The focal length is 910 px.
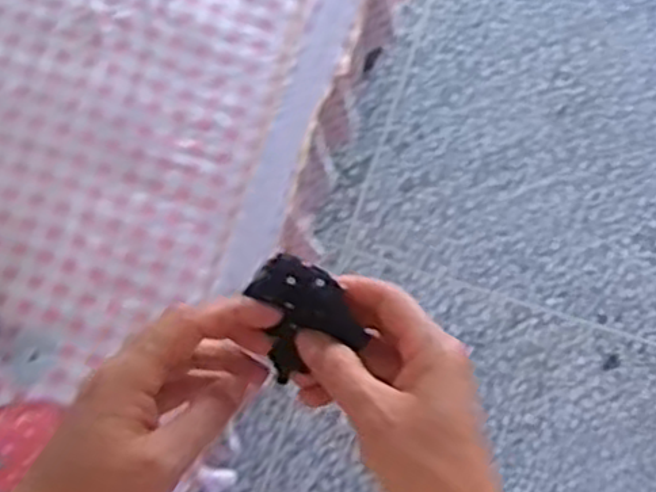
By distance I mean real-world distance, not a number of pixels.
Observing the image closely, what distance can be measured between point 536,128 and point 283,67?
63.0 cm

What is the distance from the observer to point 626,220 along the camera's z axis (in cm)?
148.8

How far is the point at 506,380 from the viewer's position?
1.435m

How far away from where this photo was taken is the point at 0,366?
99.6cm

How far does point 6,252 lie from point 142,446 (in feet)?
2.268

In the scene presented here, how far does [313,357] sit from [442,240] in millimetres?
1100

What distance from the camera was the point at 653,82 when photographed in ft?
5.100

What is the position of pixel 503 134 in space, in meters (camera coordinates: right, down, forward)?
(0.306, -0.193, 1.555)

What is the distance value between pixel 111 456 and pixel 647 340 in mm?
1200

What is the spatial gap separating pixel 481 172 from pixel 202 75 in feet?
2.071

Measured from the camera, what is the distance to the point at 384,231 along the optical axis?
4.987 ft

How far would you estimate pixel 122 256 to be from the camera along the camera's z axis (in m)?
1.013

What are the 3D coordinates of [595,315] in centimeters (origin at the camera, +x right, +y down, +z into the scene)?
(43.9, 11.3, 144.2)

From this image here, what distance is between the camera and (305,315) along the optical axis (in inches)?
16.76

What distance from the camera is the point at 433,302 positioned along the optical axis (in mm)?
1481

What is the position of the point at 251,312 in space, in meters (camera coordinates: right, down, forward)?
(-0.035, 0.032, 0.434)

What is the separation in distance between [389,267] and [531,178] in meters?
0.290

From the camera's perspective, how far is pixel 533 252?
148.2 centimetres
